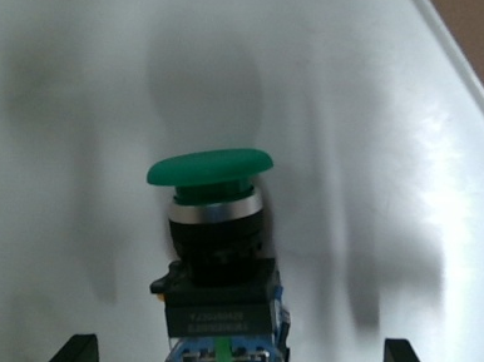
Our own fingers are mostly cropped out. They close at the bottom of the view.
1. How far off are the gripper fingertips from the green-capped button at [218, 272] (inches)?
1.3 in
